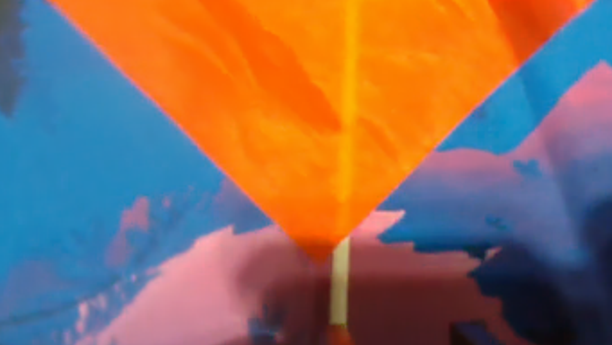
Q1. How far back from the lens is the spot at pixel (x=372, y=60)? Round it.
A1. About 10in

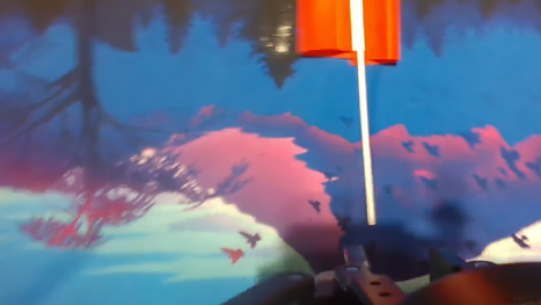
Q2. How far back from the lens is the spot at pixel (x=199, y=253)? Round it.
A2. About 17in

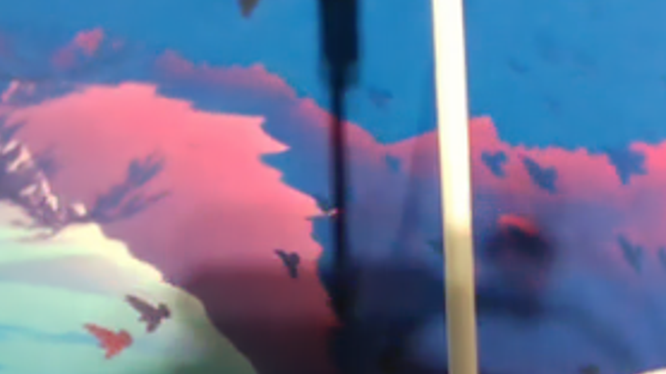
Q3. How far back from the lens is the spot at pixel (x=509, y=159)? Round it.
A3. About 17in

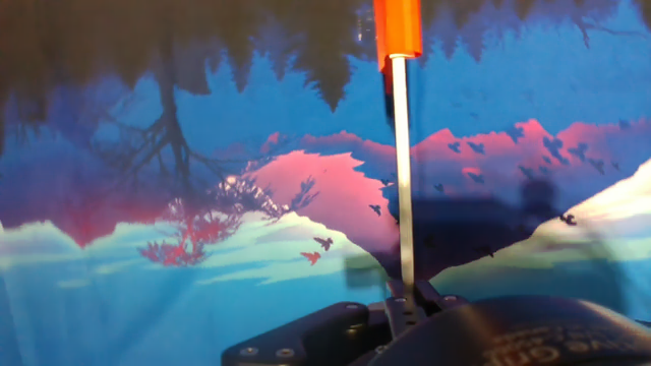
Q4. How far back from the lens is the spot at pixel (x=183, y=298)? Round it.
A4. About 19in

